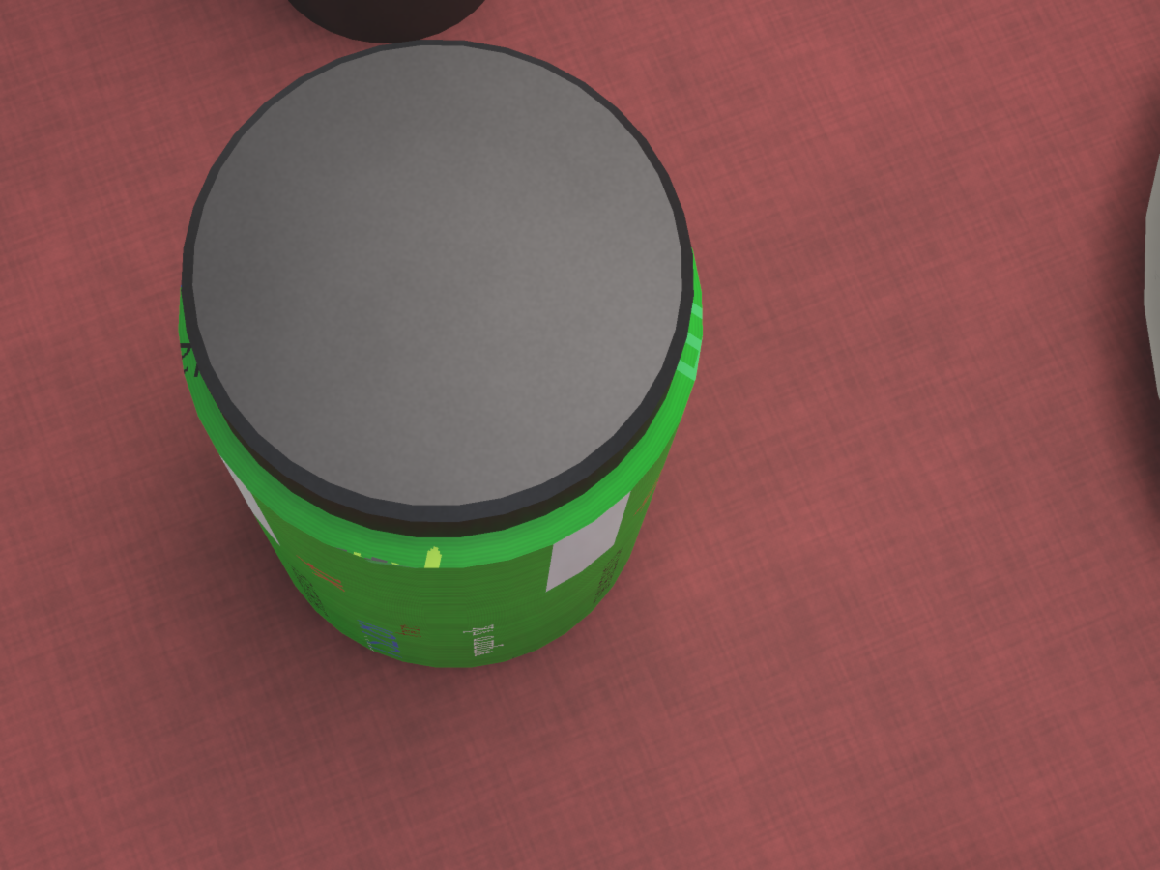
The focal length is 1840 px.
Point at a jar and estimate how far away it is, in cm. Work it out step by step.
Pixel: (442, 342)
Edge pixels: (229, 472), (682, 211)
Apparent size = √((682 - 229)² + (472 - 211)²) = 523 px
True size ≈ 8.0 cm
Distance = focal length · true size / apparent size = 1840 · 8.0 / 523 = 28.1 cm
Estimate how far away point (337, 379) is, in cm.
26.8
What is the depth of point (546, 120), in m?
0.280
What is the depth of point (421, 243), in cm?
27.4
